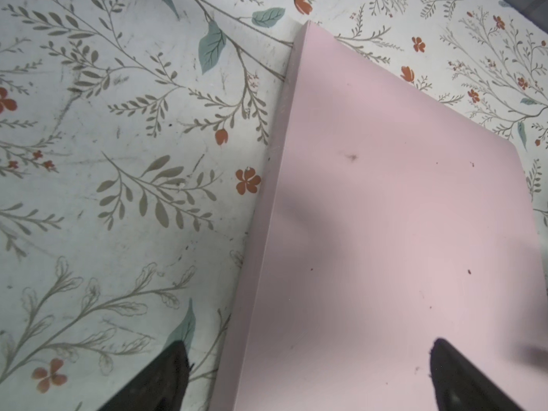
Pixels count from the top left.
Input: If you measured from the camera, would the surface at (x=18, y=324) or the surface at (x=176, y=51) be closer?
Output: the surface at (x=18, y=324)
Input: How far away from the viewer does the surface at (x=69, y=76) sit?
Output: 161 millimeters
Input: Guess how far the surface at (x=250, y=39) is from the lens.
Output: 195 millimeters
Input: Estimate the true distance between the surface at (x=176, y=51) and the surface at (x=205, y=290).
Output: 142 millimeters
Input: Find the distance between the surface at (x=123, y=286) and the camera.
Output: 143 millimeters
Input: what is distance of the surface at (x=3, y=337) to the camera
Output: 131 millimeters
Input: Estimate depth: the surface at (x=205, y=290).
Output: 151 millimeters
